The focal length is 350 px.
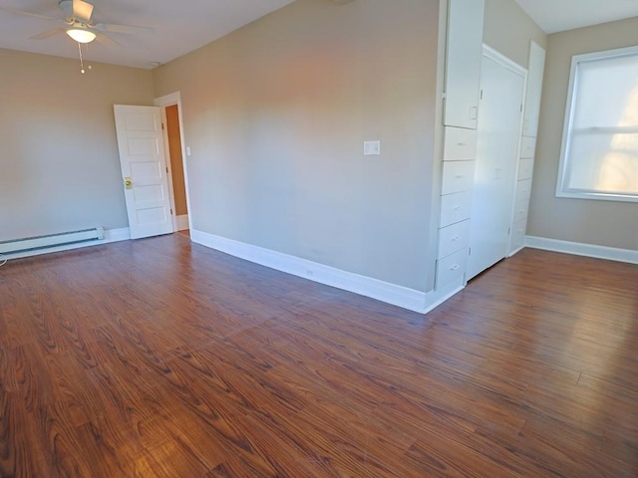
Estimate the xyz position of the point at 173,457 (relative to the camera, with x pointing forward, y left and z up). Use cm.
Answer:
(153, 64, -96)

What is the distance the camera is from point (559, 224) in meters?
4.60

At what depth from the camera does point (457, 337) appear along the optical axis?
2.50 meters

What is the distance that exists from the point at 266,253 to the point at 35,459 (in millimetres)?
2849

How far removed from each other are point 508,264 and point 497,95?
191 cm

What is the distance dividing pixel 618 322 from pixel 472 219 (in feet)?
4.46

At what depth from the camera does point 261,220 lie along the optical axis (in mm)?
4188

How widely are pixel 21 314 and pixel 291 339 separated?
241cm

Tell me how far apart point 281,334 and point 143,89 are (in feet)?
16.4

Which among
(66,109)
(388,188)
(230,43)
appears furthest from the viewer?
(66,109)

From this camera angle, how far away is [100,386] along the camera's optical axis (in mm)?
2025

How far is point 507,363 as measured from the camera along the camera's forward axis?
7.14 ft

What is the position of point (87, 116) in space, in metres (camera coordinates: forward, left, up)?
(5.07, 3.37, 1.79)

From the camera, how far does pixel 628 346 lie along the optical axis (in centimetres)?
236

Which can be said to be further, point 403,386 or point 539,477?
point 403,386

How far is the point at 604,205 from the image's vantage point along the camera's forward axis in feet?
13.9

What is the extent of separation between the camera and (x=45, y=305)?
318 cm

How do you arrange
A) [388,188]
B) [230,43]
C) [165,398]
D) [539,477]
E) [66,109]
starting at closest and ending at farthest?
1. [539,477]
2. [165,398]
3. [388,188]
4. [230,43]
5. [66,109]

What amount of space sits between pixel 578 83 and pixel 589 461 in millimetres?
4467

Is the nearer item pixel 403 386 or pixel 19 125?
pixel 403 386

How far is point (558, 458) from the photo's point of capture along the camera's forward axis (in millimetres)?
1495

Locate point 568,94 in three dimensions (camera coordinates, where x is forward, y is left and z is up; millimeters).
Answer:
(4316, -3088, 1794)
